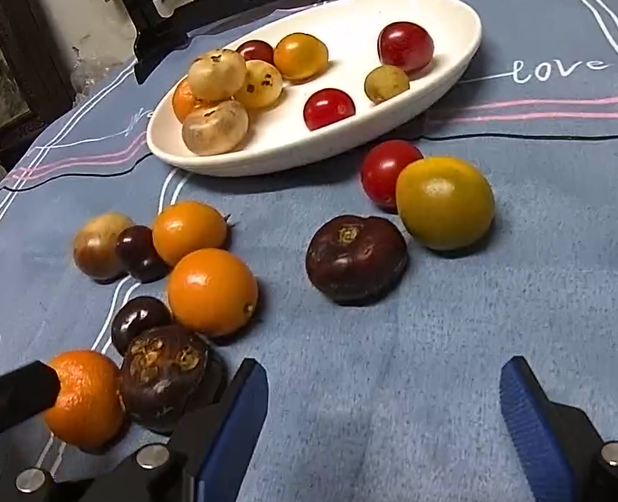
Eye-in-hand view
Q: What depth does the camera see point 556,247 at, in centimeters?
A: About 16.0 centimeters.
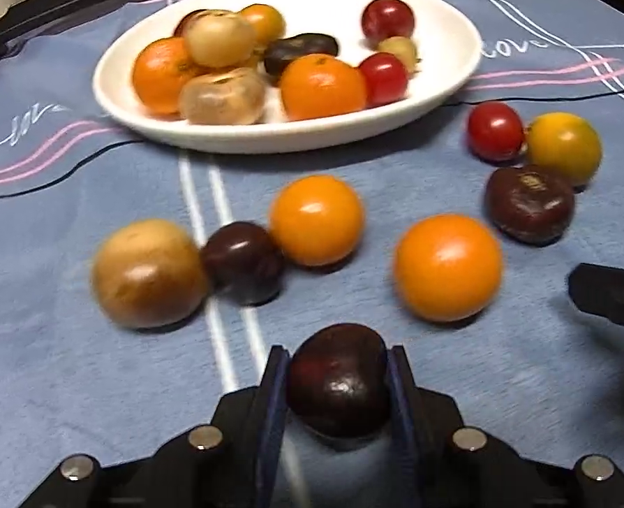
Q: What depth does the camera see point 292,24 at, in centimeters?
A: About 31.3 centimeters.
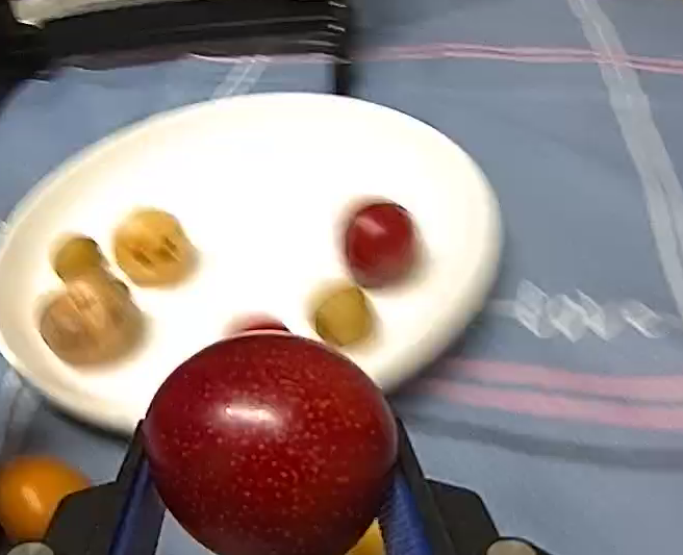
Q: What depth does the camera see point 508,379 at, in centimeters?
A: About 25.9 centimeters.
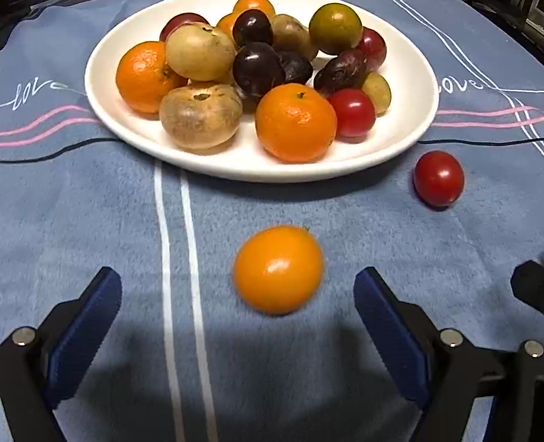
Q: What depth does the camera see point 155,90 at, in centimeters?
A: About 16.8 centimeters.
